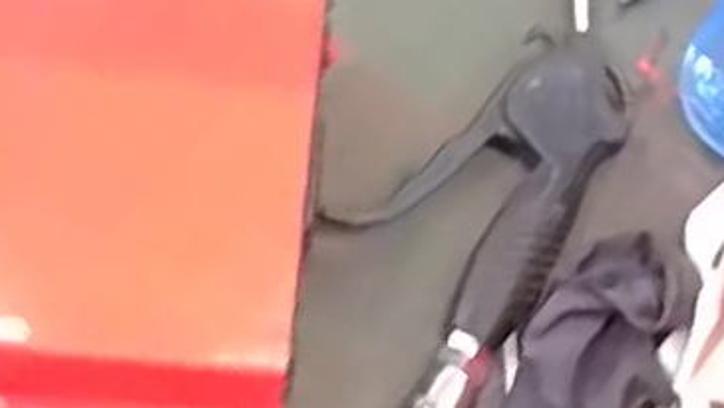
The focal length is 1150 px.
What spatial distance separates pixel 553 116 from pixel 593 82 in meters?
0.03

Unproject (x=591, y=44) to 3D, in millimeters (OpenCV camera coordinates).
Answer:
(96, -66, 473)

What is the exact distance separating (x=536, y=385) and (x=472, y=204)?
7.7 centimetres

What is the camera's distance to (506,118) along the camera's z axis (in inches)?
17.46

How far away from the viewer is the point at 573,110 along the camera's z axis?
450mm

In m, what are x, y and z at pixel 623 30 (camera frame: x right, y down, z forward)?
(0.111, -0.073, 0.481)

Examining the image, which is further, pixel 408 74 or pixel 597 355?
pixel 408 74

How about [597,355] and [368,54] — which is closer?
[597,355]

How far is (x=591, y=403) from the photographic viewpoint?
42.2cm

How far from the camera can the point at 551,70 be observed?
0.46 meters

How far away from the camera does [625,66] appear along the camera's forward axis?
1.560 feet

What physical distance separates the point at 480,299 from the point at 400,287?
33 mm

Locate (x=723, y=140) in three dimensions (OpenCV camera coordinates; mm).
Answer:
(148, -26, 466)

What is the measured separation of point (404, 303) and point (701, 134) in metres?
0.14

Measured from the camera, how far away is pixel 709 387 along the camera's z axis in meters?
0.42

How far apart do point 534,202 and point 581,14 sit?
8.5 cm

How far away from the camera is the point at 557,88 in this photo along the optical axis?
450 mm

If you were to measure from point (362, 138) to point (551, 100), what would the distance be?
0.255 ft

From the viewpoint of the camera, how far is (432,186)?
0.45m

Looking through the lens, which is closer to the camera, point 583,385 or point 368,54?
point 583,385

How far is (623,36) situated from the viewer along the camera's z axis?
1.574 ft
